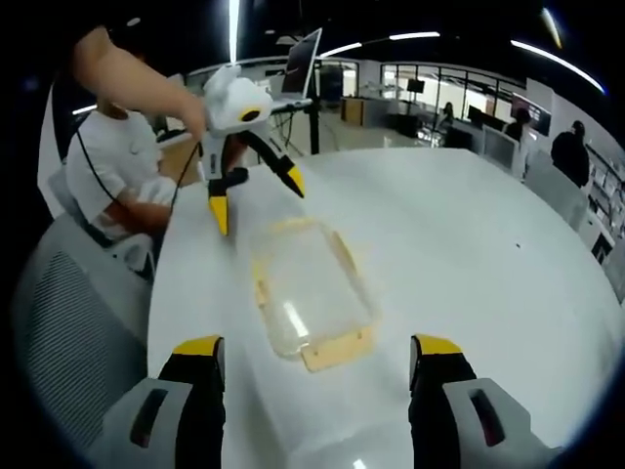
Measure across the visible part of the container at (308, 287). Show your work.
True size: about 11.9 cm
Edge pixels: (261, 314), (358, 271)
Size in pixels = sqrt((358 - 261)^2 + (314 - 271)^2) = 106 px
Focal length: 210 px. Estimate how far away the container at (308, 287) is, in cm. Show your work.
Distance from the camera = focal length * true size / size in pixels = 210 * 11.9 / 106 = 23.6 cm
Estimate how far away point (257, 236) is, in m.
0.290
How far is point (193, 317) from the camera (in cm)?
19.2
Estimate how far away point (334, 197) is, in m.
0.367
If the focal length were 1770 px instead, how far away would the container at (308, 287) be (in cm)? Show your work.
Distance from the camera = focal length * true size / size in pixels = 1770 * 11.9 / 106 = 198.7 cm
